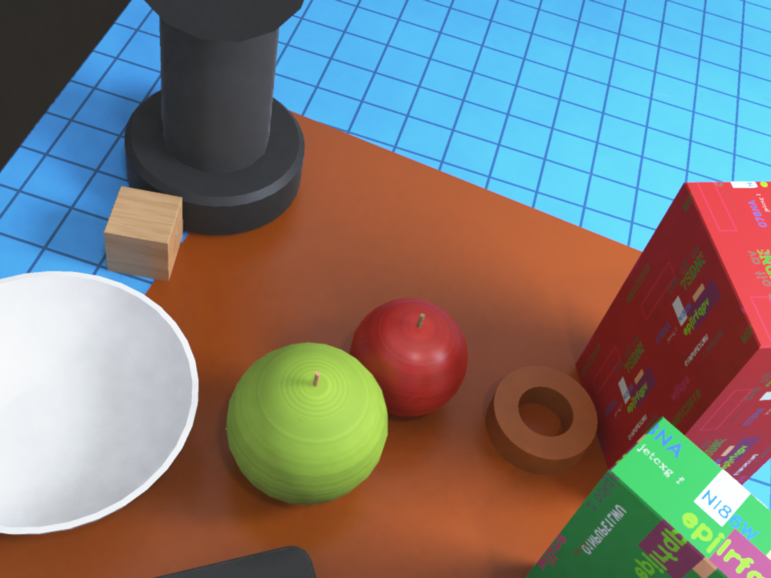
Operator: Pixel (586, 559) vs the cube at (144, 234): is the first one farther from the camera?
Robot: No.
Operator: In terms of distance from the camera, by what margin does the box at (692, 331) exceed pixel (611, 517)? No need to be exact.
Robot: Approximately 79 mm.
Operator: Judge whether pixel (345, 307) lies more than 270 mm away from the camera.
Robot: Yes.
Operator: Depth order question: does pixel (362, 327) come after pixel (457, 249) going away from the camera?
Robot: No.
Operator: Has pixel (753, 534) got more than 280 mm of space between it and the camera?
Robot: Yes.
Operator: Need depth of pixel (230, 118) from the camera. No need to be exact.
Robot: Approximately 552 mm.
